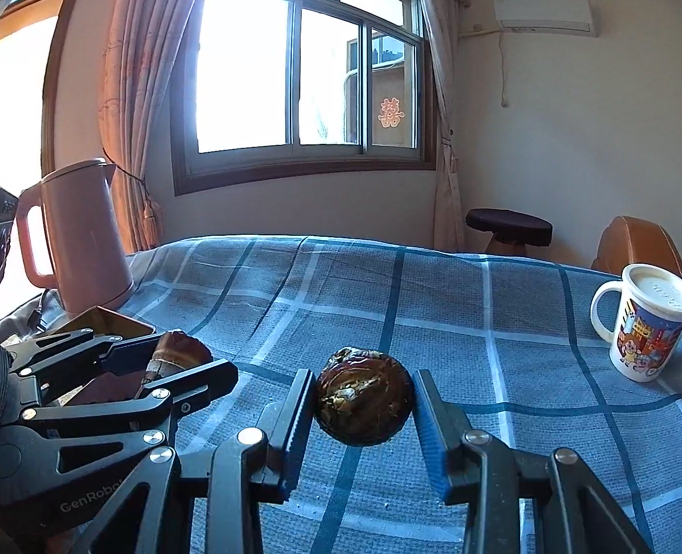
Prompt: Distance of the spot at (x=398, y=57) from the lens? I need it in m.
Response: 1.78 m

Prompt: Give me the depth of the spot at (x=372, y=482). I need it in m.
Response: 0.15 m

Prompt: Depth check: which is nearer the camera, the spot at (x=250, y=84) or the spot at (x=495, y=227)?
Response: the spot at (x=250, y=84)

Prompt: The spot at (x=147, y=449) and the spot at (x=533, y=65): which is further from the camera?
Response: the spot at (x=533, y=65)

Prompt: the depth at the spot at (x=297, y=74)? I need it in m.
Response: 1.28 m

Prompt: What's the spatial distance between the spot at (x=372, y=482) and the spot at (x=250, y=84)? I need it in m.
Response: 1.52 m

